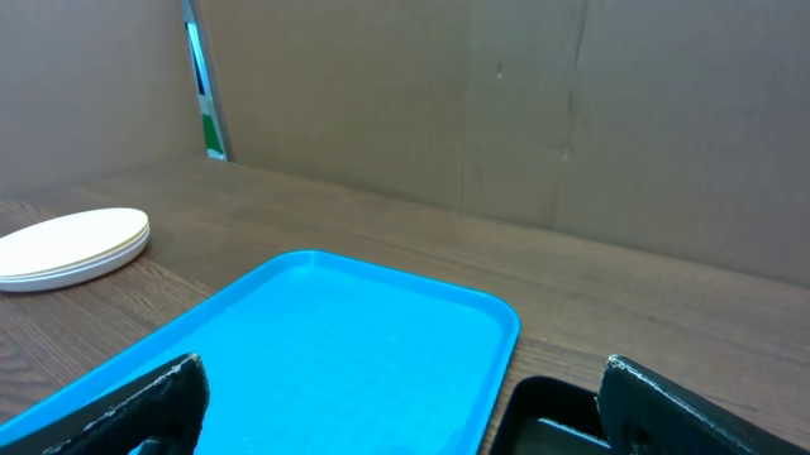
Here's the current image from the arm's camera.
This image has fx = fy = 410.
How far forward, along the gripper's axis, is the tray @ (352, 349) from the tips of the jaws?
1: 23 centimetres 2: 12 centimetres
1
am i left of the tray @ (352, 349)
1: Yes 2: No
2
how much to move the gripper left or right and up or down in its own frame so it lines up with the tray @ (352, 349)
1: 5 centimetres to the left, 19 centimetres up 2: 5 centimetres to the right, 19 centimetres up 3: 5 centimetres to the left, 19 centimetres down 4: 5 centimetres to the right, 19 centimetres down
3
